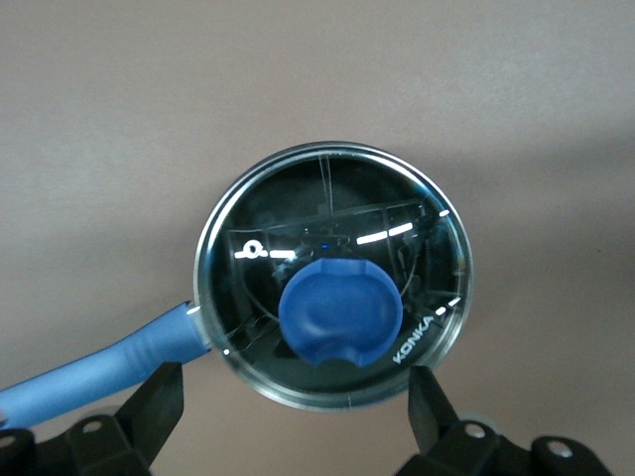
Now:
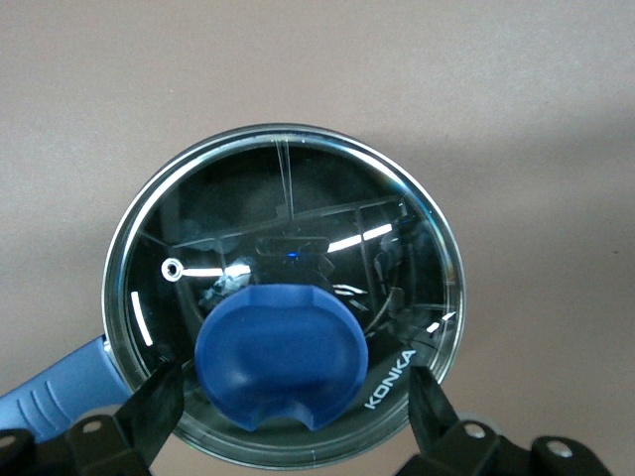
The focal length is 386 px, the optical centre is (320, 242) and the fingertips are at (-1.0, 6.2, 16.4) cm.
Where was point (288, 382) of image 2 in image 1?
[343, 330]
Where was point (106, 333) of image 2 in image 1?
[195, 298]
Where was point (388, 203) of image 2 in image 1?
[410, 205]
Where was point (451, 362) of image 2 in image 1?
[456, 340]
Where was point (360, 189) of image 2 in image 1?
[387, 192]
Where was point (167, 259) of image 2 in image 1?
[248, 241]
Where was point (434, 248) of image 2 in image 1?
[448, 243]
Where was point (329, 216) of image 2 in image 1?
[361, 214]
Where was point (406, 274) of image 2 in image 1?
[423, 264]
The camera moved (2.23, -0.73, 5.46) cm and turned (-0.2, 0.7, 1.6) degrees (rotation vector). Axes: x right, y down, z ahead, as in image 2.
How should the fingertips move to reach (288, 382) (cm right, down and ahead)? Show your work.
Match in image 1: (343, 330)
Lens distortion: small
Corrected for the turn = (343, 330) rotated by (0.2, -0.7, -1.6) degrees = (341, 328)
Parallax in y = 328 − 382 = -54 px
Pixels from centre = 328 − 242 = 86 px
Depth = (focal length × move down − pixels from centre × move ahead) ÷ parallax = (386 × (-0.73) − 86 × 5.46) ÷ (-54) = (-281.78 − 469.56) ÷ (-54) = -751.34 ÷ (-54) = 13.9 cm
Right of the camera = (x − centre x) × depth ÷ focal length = (288 − 320) × 13.9 ÷ 386 = -1.2 cm
Down from the camera = (y − centre y) × depth ÷ focal length = (382 − 242) × 13.9 ÷ 386 = 5.0 cm
Offset = (right, down, depth) − fingertips = (-1.2, 5.0, 13.9) − (-1.0, 6.2, 16.4) = (-0.2, -1.2, -2.5) cm
Is that point where the fingertips would close? maybe
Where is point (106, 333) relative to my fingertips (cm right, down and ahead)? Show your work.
Match in image 1: (195, 298)
Lens distortion: small
Corrected for the turn = (195, 298) rotated by (0.2, -0.7, -1.6) degrees = (191, 300)
Parallax in x = 191 − 106 = 85 px
Pixels from centre = 191 − 320 = -129 px
Depth = (focal length × move right − pixels from centre × move ahead) ÷ parallax = (386 × 2.23 − (-129) × 5.46) ÷ 85 = (860.78 − (-704.34)) ÷ 85 = 1565.12 ÷ 85 = 18.4 cm
Right of the camera = (x − centre x) × depth ÷ focal length = (106 − 320) × 18.4 ÷ 386 = -10.2 cm
Down from the camera = (y − centre y) × depth ÷ focal length = (333 − 242) × 18.4 ÷ 386 = 4.3 cm
Offset = (right, down, depth) − fingertips = (-10.2, 4.3, 18.4) − (-1.0, 6.2, 16.4) = (-9.2, -1.9, 2.0) cm
Is that point where the fingertips would close? no
